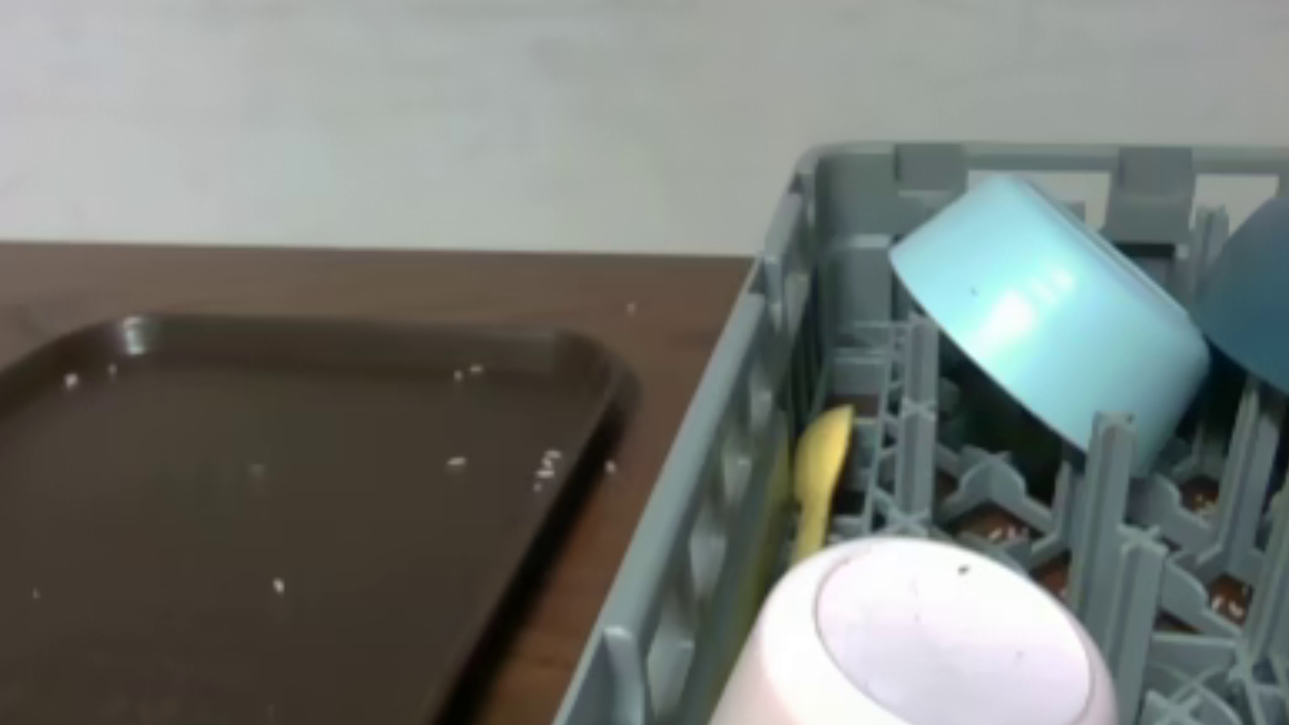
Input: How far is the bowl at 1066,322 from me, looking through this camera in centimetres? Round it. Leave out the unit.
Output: 33
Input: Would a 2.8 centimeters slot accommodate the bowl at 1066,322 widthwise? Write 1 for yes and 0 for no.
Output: 0
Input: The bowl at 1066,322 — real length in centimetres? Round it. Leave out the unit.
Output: 10
